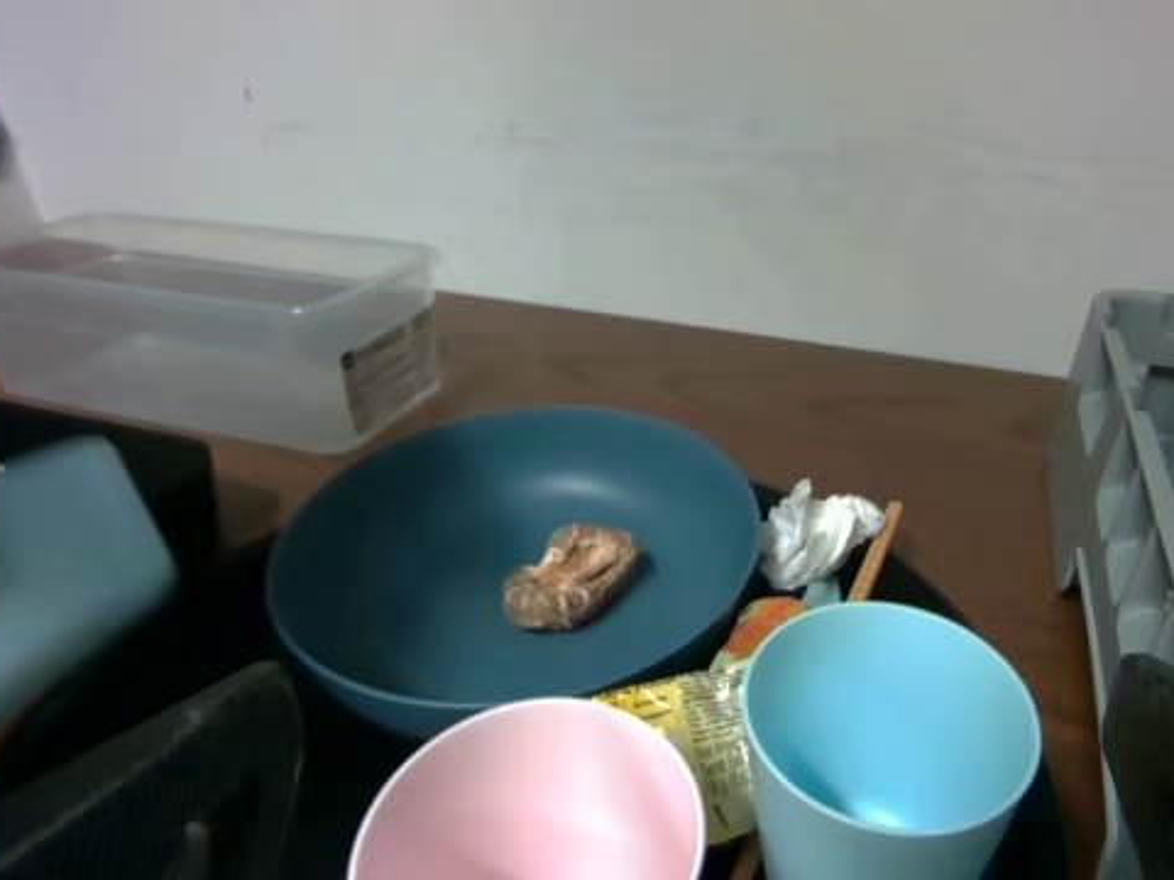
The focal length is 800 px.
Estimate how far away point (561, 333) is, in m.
0.655
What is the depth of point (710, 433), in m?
0.508
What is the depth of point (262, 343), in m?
0.442
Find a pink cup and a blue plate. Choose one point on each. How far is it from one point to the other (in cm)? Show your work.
Pink cup: at (549, 790), depth ≈ 21.2 cm
Blue plate: at (407, 539), depth ≈ 38.1 cm
Gap across the image ≈ 11.1 cm
Depth gap = 38.1 − 21.2 = 16.9 cm
Distance = √(gap across the image² + depth gap²) = √(11.1² + 16.9²) = 20.2 cm
